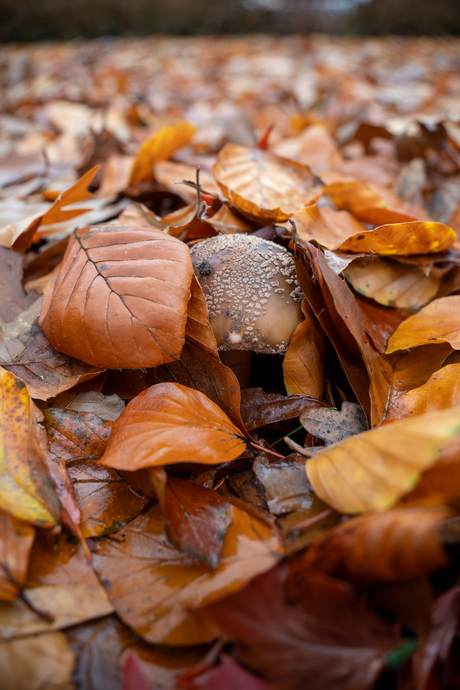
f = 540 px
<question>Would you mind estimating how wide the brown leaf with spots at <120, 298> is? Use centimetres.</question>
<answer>Around 7 centimetres, I'd say.</answer>
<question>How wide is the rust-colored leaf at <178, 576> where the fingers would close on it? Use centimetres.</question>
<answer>6 centimetres wide.</answer>
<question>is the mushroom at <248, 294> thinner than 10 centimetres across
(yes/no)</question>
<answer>yes</answer>
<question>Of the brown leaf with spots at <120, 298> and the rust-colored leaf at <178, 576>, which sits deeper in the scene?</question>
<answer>The brown leaf with spots, I'd say.</answer>
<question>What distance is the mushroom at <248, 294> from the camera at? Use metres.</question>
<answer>Close to 0.27 metres.</answer>
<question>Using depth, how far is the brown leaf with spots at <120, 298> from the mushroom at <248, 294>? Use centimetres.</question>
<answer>I'd say 6 centimetres.</answer>
